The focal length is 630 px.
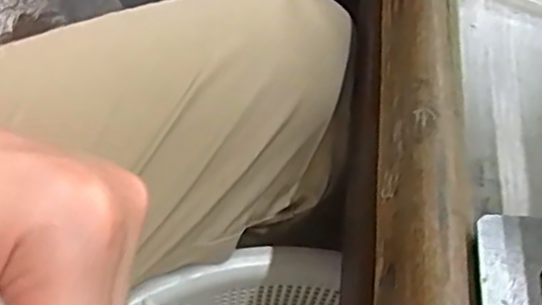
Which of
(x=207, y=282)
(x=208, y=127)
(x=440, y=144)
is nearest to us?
(x=440, y=144)

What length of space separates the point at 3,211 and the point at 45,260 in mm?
13

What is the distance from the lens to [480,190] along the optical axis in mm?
224

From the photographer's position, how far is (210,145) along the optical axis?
306mm

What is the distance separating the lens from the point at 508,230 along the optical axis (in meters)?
0.198

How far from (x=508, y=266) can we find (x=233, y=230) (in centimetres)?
17.7

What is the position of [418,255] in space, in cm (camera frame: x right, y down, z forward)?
(4.7, 3.3, 20.6)

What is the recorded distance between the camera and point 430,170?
21.9 cm

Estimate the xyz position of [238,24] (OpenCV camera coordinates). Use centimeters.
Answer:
(-1.7, -6.7, 32.4)

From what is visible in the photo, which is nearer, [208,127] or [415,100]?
[415,100]

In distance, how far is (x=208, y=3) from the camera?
337 millimetres

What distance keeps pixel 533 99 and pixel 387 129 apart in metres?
0.058

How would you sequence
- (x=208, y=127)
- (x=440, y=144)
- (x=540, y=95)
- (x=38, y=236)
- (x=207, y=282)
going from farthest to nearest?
(x=207, y=282) > (x=208, y=127) > (x=540, y=95) > (x=440, y=144) > (x=38, y=236)

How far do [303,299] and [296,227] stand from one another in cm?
4.5

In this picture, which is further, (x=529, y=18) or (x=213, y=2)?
(x=213, y=2)

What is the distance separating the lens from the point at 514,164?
0.233m

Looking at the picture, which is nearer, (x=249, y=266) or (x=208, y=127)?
(x=208, y=127)

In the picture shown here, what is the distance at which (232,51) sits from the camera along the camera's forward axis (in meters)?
0.316

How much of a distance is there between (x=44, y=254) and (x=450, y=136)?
0.494ft

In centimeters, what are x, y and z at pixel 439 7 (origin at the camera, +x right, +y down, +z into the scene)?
(6.9, -6.0, 26.0)

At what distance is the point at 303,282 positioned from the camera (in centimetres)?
38.9

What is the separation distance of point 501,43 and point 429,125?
67 mm

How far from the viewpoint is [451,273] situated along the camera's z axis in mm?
195
